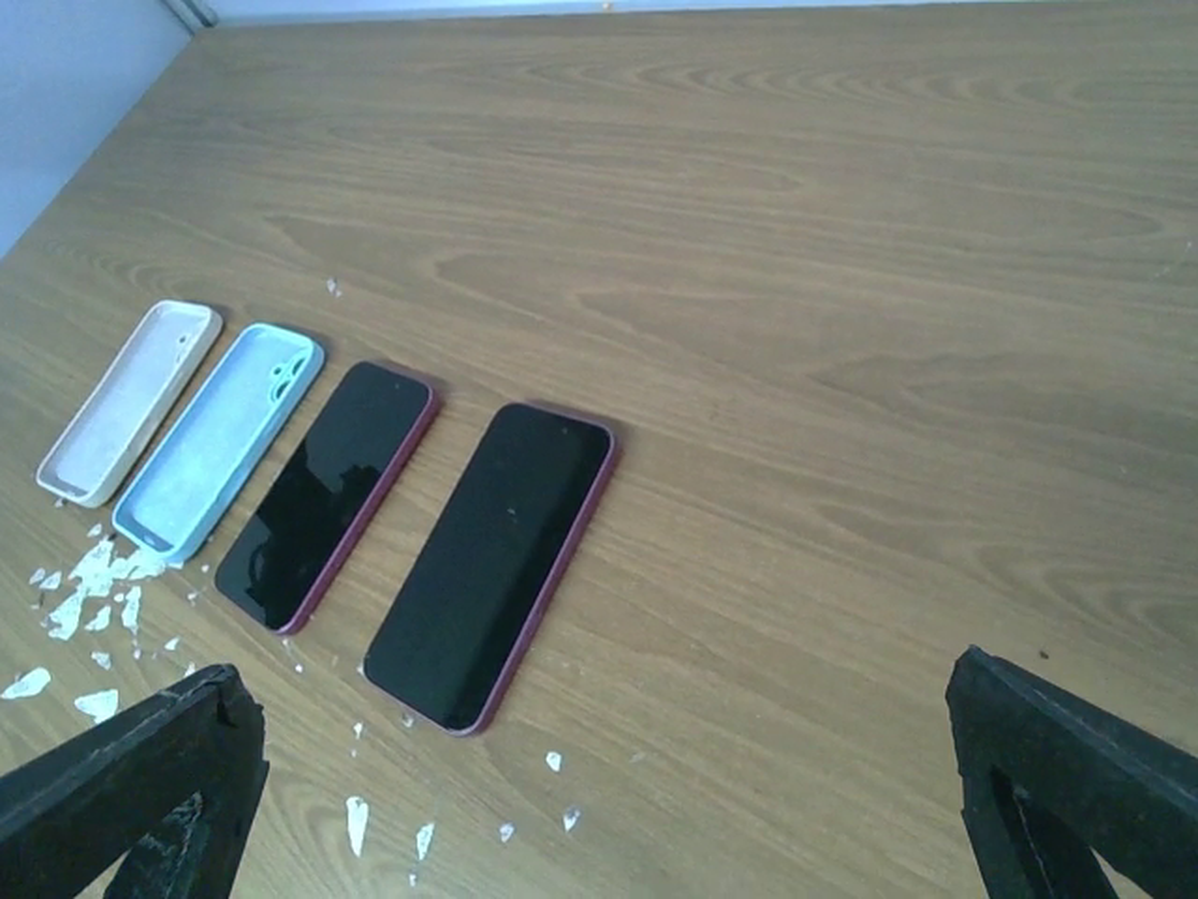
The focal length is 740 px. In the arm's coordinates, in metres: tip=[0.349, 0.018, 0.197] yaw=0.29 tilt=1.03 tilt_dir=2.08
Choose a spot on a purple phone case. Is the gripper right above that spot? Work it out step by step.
Purple phone case: at (409, 444)
Where the gripper would land: (795, 810)
Offset right in the picture ≈ -0.171 m
Offset up in the picture ≈ 0.175 m
Picture right, in the arm's axes = (cos(yaw), sin(yaw)) = (cos(0.29), sin(0.29)) = (0.958, 0.286)
Picture up, in the arm's axes = (-sin(yaw), cos(yaw)) = (-0.286, 0.958)
Move = offset right × picture right + offset up × picture up = -0.171 × (0.958, 0.286) + 0.175 × (-0.286, 0.958) = (-0.214, 0.119) m
New position = tip + move = (0.349, 0.018) + (-0.214, 0.119) = (0.135, 0.137) m
Distance to move = √((-0.214)² + 0.119²) = 0.245 m
Lined up (within 0.02 m)? 0.245 ≥ 0.02, so no
